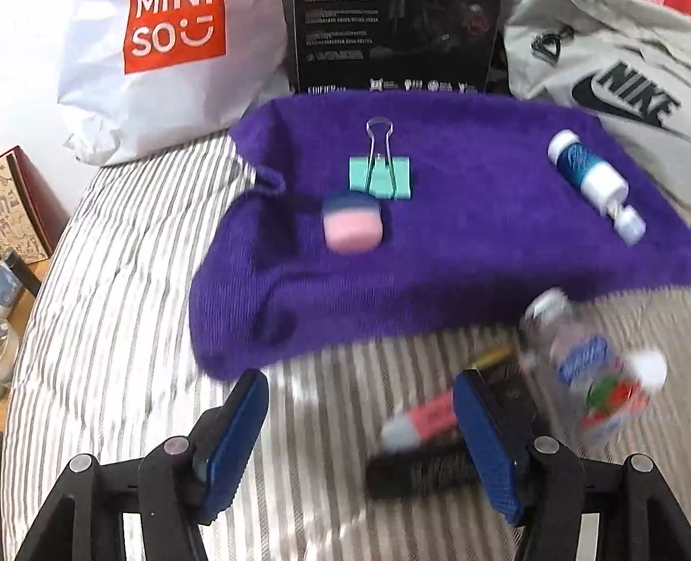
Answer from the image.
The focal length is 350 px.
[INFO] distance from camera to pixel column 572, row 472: 5.8 centimeters
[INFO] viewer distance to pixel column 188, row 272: 20.9 centimeters
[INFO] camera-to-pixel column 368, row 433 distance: 15.0 centimeters
